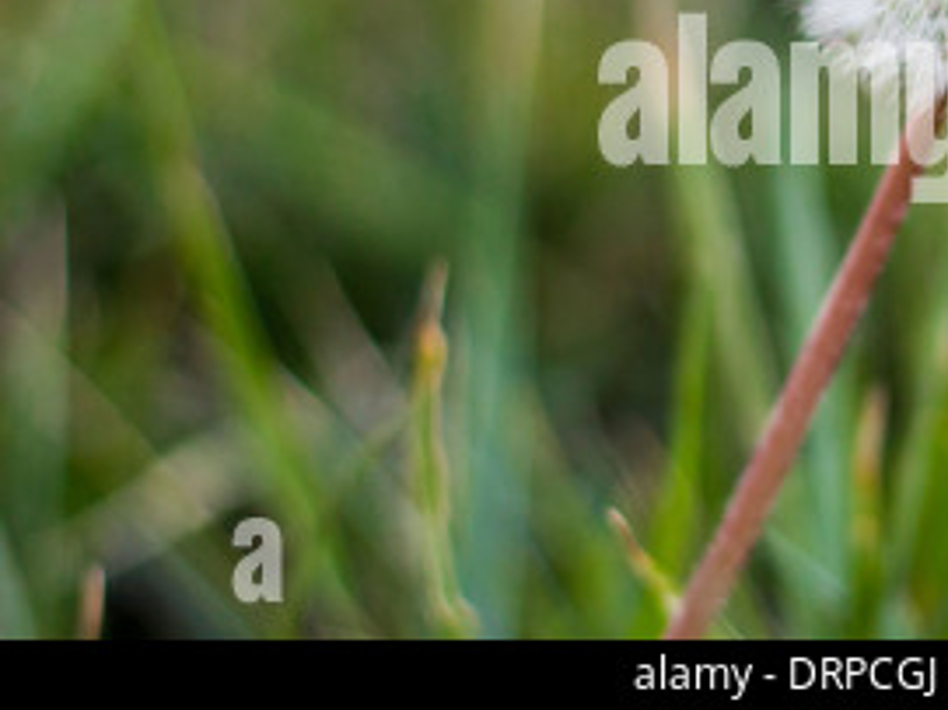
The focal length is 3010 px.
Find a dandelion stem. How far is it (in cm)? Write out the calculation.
Pixel: (806, 386)
Edge pixels: (687, 638), (939, 106)
Apparent size = √((939 − 687)² + (638 − 106)²) = 589 px
Actual size ≈ 4.9 cm
Depth = focal length × actual size / apparent size = 3010 × 4.9 / 589 = 25.0 cm
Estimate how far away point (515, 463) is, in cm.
35.6
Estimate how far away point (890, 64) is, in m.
0.252
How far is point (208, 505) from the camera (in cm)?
36.5
